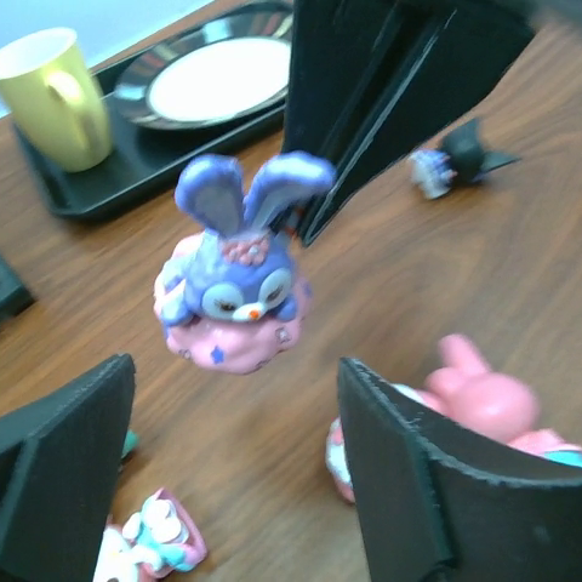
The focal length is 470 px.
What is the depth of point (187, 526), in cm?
21.1
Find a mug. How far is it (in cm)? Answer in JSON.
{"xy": [39, 75], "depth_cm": 36.8}
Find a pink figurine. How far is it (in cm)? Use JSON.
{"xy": [486, 400], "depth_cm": 20.2}
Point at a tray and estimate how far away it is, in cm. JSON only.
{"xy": [147, 160], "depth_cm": 43.6}
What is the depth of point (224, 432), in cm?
25.8
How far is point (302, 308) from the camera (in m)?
0.167
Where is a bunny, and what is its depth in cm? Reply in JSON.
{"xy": [238, 278], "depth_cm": 13.8}
